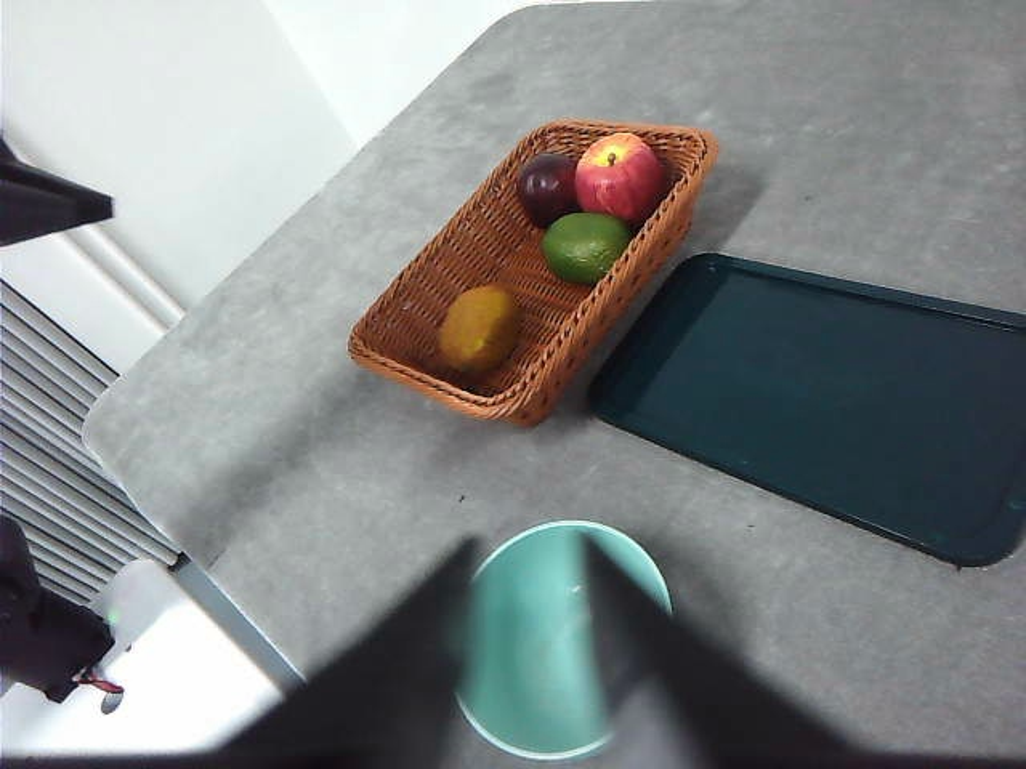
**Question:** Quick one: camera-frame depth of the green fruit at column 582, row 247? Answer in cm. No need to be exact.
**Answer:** ~54cm.

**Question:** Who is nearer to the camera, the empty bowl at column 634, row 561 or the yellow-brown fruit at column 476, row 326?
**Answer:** The empty bowl.

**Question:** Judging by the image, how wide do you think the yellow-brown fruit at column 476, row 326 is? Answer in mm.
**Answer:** ~57mm.

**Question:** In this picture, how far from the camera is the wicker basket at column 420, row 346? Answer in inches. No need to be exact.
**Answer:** ~24in.

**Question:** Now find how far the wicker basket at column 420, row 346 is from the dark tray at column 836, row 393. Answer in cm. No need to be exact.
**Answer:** ~32cm.

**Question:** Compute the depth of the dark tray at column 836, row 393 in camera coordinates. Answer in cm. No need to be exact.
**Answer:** ~44cm.

